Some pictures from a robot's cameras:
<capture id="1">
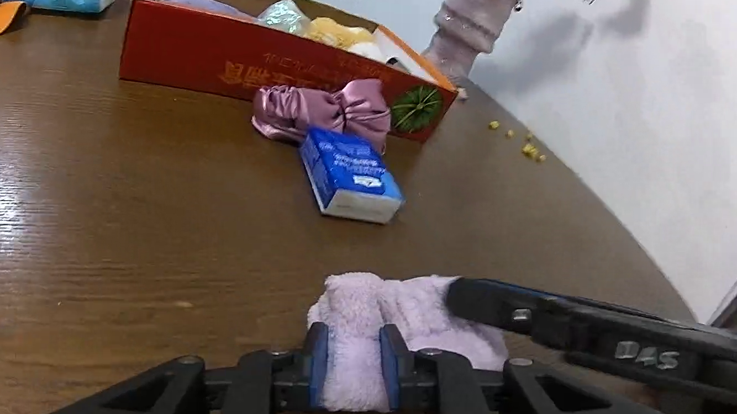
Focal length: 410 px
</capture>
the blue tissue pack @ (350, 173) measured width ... 63 mm
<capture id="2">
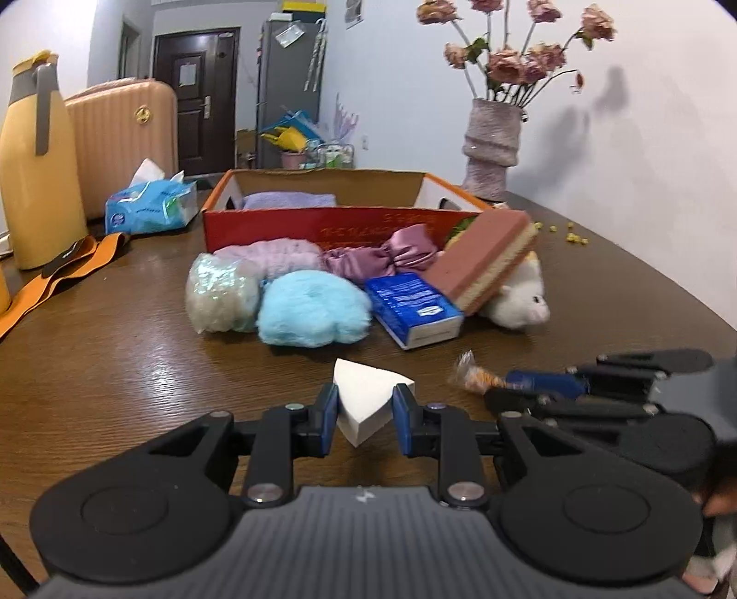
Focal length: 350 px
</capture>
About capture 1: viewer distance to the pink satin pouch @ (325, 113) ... 302 mm
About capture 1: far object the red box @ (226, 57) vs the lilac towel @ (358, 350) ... the red box
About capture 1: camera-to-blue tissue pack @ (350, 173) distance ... 266 mm
